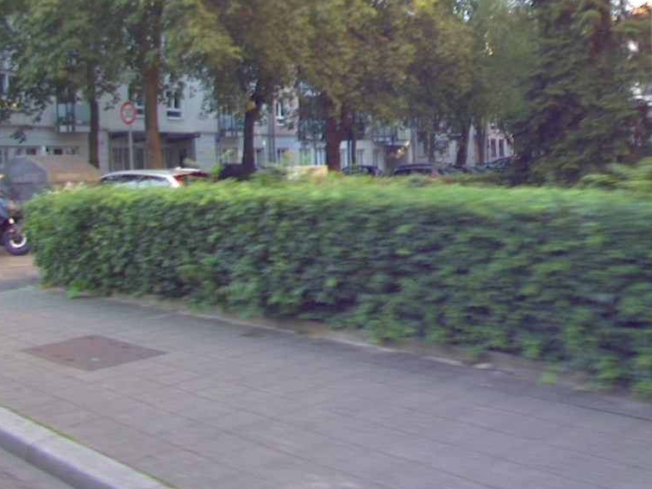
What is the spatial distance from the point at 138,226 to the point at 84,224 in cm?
124

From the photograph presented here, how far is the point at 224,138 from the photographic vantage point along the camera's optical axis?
5019cm

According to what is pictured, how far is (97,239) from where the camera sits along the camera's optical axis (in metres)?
9.83

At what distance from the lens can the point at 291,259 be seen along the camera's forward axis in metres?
7.34

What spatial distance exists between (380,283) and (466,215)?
111 cm

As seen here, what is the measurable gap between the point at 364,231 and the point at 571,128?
19889mm

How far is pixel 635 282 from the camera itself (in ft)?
16.0

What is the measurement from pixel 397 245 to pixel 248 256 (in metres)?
1.95

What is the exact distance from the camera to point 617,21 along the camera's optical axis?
23496 millimetres

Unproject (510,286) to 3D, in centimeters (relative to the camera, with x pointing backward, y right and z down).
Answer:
(-559, 122, 27)

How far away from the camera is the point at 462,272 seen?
233 inches

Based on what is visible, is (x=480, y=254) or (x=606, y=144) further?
(x=606, y=144)

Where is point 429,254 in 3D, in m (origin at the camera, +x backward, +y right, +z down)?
(-6.16, 0.75, 0.07)

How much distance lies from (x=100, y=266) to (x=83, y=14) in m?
9.08

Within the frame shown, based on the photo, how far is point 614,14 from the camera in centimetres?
2477

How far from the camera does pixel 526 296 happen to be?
17.8 feet

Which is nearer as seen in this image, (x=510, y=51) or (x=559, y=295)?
(x=559, y=295)

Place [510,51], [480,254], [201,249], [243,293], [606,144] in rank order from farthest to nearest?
[510,51]
[606,144]
[201,249]
[243,293]
[480,254]

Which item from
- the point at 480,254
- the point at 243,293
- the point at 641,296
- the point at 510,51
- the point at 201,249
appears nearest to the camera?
the point at 641,296

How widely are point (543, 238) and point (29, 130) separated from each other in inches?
1403

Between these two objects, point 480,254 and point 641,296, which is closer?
point 641,296

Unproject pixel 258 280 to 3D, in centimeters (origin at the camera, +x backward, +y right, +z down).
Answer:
(-777, -58, 31)

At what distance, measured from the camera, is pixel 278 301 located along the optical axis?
7467 mm
